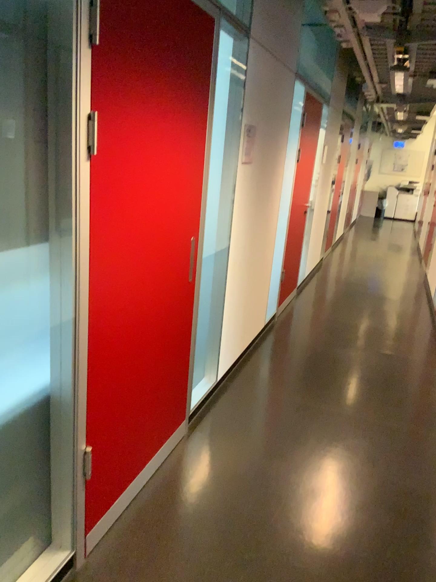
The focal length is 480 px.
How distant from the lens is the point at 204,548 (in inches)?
76.7

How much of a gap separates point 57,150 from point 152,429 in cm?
141

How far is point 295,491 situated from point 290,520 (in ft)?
0.68

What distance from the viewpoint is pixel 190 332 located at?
8.54ft

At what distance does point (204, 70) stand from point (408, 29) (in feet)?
4.48

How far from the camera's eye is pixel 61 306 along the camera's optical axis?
60.7 inches

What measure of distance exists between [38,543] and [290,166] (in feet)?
11.2

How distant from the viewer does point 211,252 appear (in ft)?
9.38

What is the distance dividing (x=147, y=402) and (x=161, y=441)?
35 cm

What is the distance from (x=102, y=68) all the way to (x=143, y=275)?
30.9 inches

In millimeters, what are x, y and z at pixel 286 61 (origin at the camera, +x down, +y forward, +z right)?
(-1650, 3574, 511)

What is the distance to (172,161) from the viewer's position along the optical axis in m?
2.01

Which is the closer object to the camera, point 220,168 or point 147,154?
point 147,154

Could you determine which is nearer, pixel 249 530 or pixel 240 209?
pixel 249 530

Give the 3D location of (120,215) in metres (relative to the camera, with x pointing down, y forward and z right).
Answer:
(-0.24, 1.70, -0.34)

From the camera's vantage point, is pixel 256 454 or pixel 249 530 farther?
pixel 256 454

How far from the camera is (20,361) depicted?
1.46 metres

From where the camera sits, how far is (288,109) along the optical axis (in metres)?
3.80

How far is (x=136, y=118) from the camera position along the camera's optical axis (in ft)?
5.49

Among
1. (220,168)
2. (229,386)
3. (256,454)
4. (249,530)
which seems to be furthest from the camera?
(229,386)

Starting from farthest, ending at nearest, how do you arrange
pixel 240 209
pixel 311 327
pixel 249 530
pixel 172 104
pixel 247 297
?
pixel 311 327, pixel 247 297, pixel 240 209, pixel 249 530, pixel 172 104

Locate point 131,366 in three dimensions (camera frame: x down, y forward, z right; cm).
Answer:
(33, 198, -35)

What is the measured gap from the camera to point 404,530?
2.16 meters
